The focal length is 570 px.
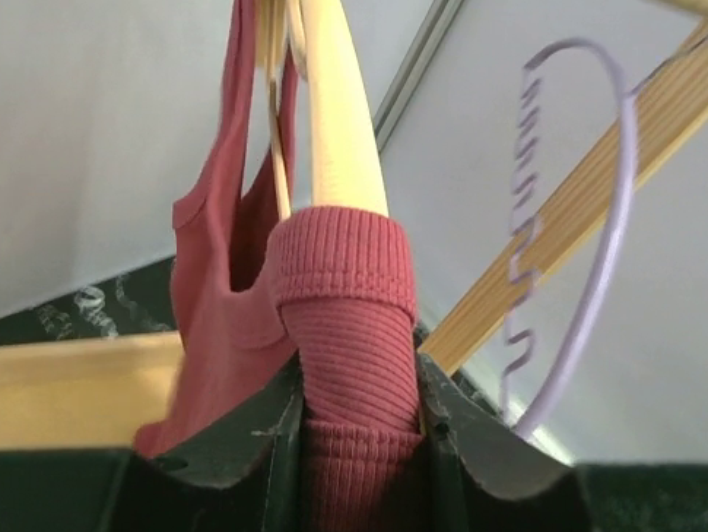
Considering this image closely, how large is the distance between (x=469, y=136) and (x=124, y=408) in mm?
552

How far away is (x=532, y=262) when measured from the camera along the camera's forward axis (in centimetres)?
49.1

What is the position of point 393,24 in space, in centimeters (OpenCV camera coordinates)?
(4.9, -29.8, 70.7)

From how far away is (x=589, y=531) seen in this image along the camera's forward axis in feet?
0.11

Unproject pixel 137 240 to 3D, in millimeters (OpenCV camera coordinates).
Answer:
(-257, -30, 689)

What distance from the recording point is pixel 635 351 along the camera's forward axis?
73.8cm

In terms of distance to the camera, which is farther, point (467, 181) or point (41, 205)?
point (467, 181)

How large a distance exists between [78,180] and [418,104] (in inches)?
18.76

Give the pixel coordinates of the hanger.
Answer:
[332,88]

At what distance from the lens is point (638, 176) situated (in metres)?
0.40

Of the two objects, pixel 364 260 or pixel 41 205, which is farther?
pixel 41 205

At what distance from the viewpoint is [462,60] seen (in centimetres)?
75.8

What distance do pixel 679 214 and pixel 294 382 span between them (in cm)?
66.5

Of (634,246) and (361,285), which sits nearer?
(361,285)

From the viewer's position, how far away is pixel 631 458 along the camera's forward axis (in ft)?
2.62

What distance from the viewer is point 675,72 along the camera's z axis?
0.37 m

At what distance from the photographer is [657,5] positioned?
0.59m

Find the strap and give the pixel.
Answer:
(348, 351)

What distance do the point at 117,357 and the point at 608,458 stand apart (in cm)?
69.3
